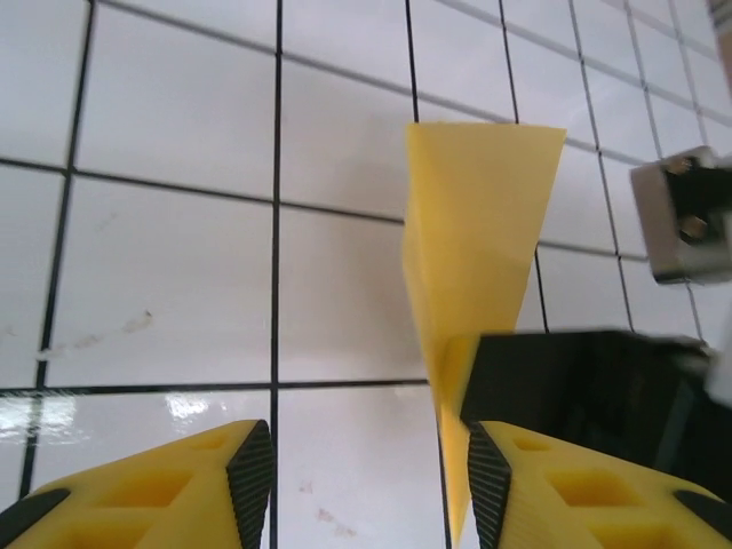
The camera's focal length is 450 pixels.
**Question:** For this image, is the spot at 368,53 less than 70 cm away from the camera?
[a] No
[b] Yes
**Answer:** [b]

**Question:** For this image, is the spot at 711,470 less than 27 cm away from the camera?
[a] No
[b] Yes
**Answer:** [b]

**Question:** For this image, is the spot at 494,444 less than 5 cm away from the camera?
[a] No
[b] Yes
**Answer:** [a]

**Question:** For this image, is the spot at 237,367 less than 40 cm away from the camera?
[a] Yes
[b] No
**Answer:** [a]

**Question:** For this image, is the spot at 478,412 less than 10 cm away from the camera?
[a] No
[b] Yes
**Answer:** [a]

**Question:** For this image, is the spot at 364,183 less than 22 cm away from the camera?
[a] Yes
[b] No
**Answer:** [b]

